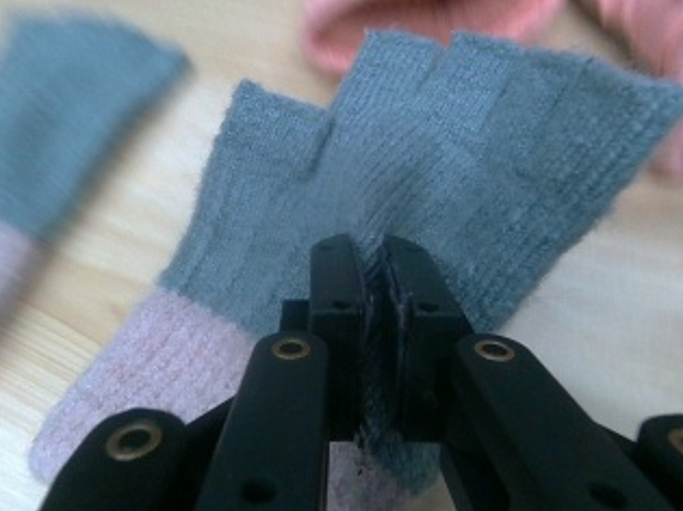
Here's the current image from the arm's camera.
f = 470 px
Query: Which object, the surface at (551, 44) or the surface at (252, 263), has more distance to the camera?
Result: surface at (551, 44)
Query: Is the camera closer to the surface at (24, 282) than to the surface at (389, 118)?
Result: No
Query: What's the distance to the surface at (534, 118) from the camera position? Measure in millimetres. Leave out the unit.
Result: 98
Query: Which has more distance from the camera: the surface at (660, 200) or the surface at (449, 308)?
Result: surface at (660, 200)
